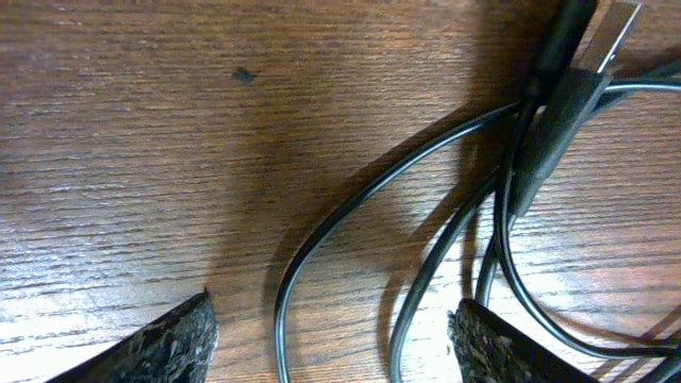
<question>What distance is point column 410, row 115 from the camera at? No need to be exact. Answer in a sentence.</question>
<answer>The camera is separated from point column 410, row 115 by 0.09 m.</answer>
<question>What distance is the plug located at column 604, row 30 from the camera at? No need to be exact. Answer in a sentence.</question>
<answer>The camera is separated from the plug located at column 604, row 30 by 0.07 m.</answer>
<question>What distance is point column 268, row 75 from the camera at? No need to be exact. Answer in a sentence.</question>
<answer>The camera is separated from point column 268, row 75 by 0.08 m.</answer>
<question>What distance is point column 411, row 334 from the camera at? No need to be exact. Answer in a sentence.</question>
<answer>The camera is separated from point column 411, row 334 by 0.11 m.</answer>
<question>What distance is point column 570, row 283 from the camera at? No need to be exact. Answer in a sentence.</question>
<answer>The camera is separated from point column 570, row 283 by 0.11 m.</answer>
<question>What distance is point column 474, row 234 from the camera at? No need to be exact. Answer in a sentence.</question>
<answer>The camera is separated from point column 474, row 234 by 0.10 m.</answer>
